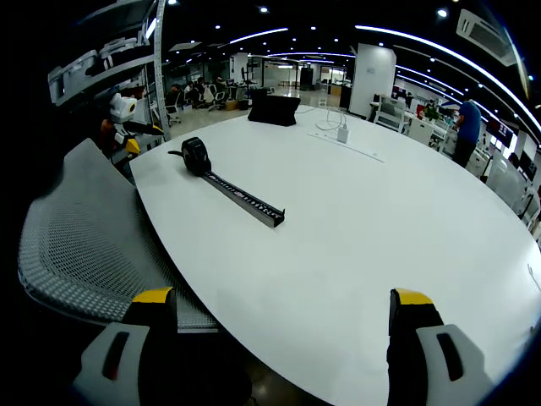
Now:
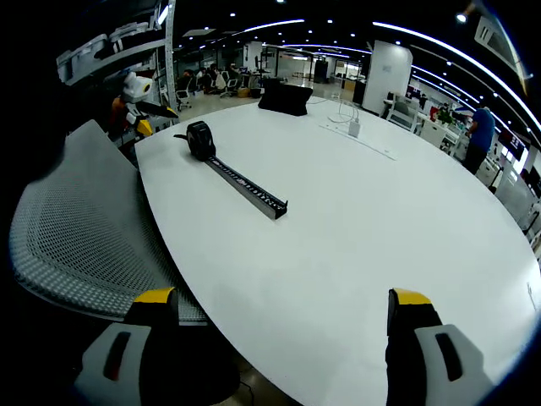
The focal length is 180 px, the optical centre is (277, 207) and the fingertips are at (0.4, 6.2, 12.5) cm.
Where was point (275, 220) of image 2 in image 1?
[274, 228]
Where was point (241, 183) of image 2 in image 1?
[238, 195]
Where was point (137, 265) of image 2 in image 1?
[142, 276]
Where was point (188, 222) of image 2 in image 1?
[190, 234]
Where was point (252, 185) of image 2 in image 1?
[249, 197]
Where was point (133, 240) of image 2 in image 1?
[136, 253]
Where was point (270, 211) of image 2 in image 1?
[269, 219]
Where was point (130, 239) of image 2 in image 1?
[133, 252]
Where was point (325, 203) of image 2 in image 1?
[319, 209]
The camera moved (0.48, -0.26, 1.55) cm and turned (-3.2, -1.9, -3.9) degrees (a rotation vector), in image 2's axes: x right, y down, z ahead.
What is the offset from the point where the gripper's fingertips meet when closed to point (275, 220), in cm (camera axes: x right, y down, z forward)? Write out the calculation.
Match in image 1: (274, 228)
Lens distortion: small
With the camera's turn undone = (274, 228) rotated by (3.2, 1.9, 3.9) degrees = (279, 218)
Disparity in x = 279 − 275 = 4 px, too small to triangulate
Depth by eye ≈ 27.3 cm
Right of the camera = (x − centre x) × depth ÷ focal length = (275 − 277) × 27.3 ÷ 180 = -0.3 cm
Down from the camera = (y − centre y) × depth ÷ focal length = (220 − 207) × 27.3 ÷ 180 = 2.0 cm
From the fingertips = (right, down, depth) − fingertips = (-0.3, 2.0, 27.3) − (0.4, 6.2, 12.5) = (-0.7, -4.2, 14.8) cm
Between the fingers? no
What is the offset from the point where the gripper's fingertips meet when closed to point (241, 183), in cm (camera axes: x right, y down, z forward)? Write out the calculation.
Match in image 1: (238, 195)
Lens distortion: small
With the camera's turn undone = (238, 195) rotated by (3.2, 1.9, 3.9) degrees = (245, 183)
Disparity in x = 245 − 241 = 4 px, too small to triangulate
Depth by eye ≈ 31.7 cm
Right of the camera ≈ -6.6 cm
Down from the camera ≈ -4.5 cm
From the fingertips = (right, down, depth) − fingertips = (-6.6, -4.5, 31.7) − (0.4, 6.2, 12.5) = (-7.0, -10.7, 19.2) cm
Between the fingers? no
